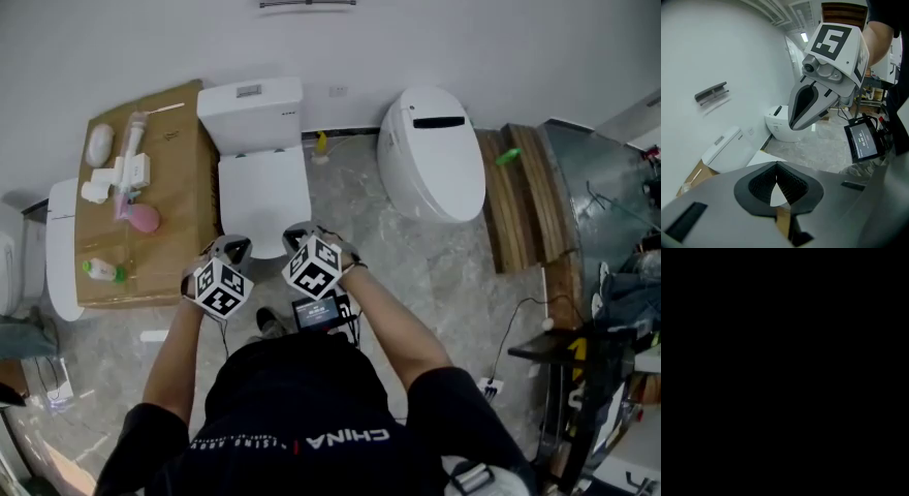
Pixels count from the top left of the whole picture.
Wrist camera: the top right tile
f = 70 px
Prompt: How much farther off is point (793, 78) than point (754, 75)?
(A) 92.6 cm
(B) 53.7 cm
(C) 159.7 cm
(D) 31.1 cm
Response: C

Prompt: What's the distance from my viewpoint to the lid at (760, 156)?
(A) 60.4 cm
(B) 41.7 cm
(C) 87.6 cm
(D) 28.8 cm
Response: A

Prompt: Tell me which of point (833, 169) and point (763, 105) sits nearer to the lens.
(A) point (763, 105)
(B) point (833, 169)
Response: B

Prompt: What distance separates point (775, 102) from the camera?
(A) 36.5 cm
(B) 71.8 cm
(C) 141.5 cm
Response: C

